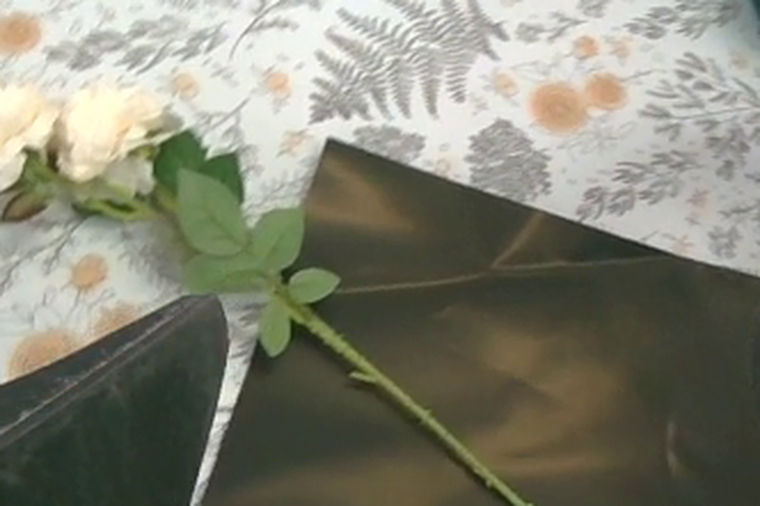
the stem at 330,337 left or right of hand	Left
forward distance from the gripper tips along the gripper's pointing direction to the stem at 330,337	8 inches
